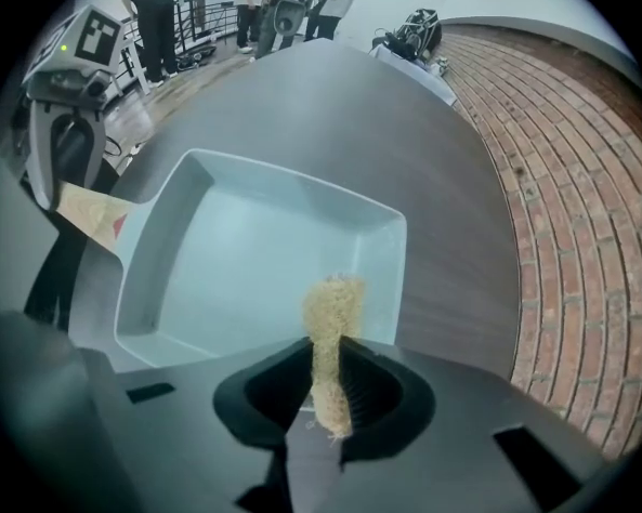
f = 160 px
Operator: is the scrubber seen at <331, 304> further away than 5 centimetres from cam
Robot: yes
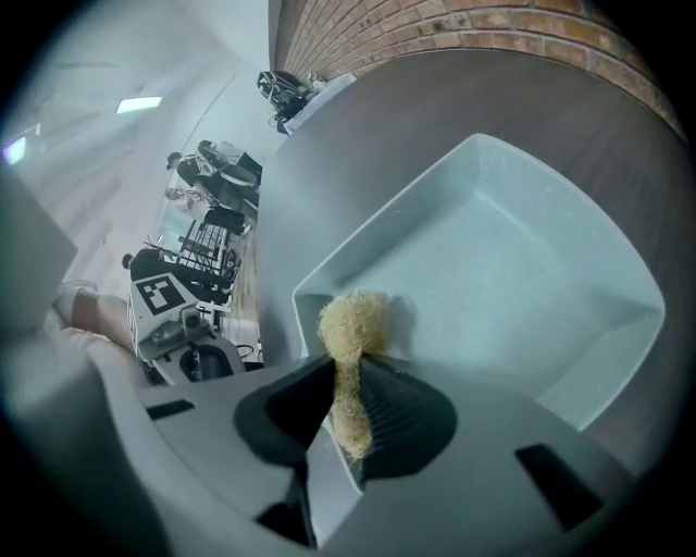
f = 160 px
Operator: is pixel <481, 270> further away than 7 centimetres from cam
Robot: yes
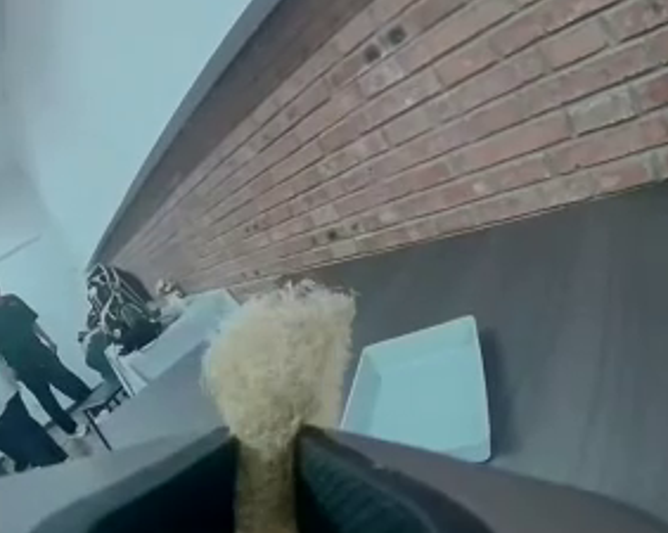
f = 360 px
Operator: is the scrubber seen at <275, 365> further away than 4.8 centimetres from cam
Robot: yes
